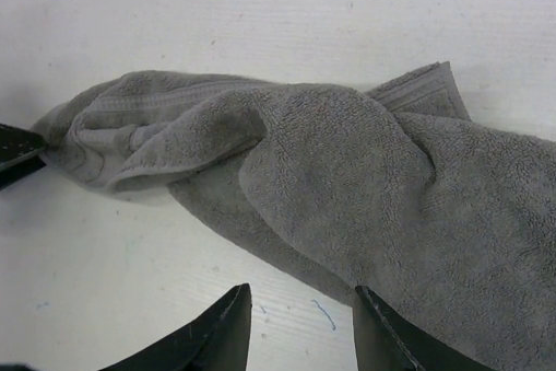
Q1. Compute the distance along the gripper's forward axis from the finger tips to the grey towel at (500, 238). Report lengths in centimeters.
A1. 6.1 cm

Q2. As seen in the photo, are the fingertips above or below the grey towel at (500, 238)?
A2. below

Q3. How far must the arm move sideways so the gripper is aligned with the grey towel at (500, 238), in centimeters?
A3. right: 10.1 cm

